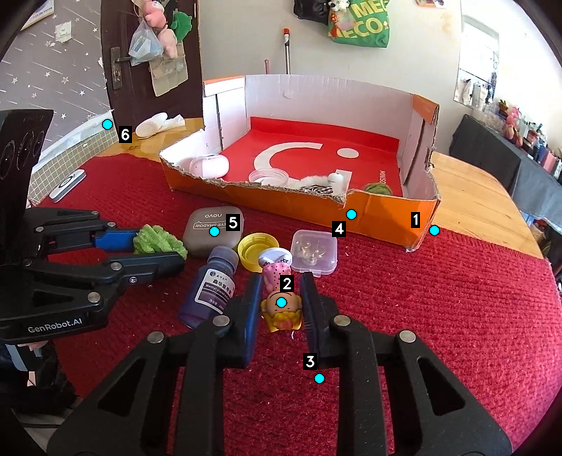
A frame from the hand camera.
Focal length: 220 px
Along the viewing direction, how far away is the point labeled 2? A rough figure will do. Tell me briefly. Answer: 0.10 m from the camera.
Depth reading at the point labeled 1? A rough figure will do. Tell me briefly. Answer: 0.18 m or so.
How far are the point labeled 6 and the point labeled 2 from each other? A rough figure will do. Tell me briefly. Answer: Close to 1.21 m.
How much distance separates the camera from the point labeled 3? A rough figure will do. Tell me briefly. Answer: 0.10 m, roughly.
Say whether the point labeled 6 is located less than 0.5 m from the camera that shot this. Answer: no
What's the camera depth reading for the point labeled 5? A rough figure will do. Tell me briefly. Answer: 0.16 m, roughly.
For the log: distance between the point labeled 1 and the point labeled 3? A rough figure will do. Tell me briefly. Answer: About 0.18 m, straight-line.
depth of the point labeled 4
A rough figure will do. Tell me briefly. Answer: 0.15 m from the camera.
